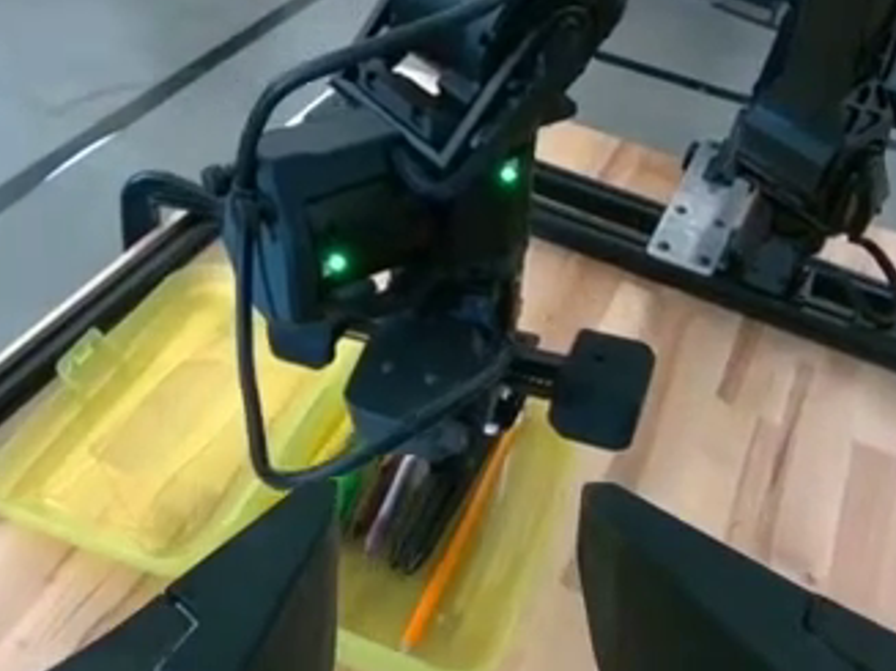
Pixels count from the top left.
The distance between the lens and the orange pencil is 46.9 cm.
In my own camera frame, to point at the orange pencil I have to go down.
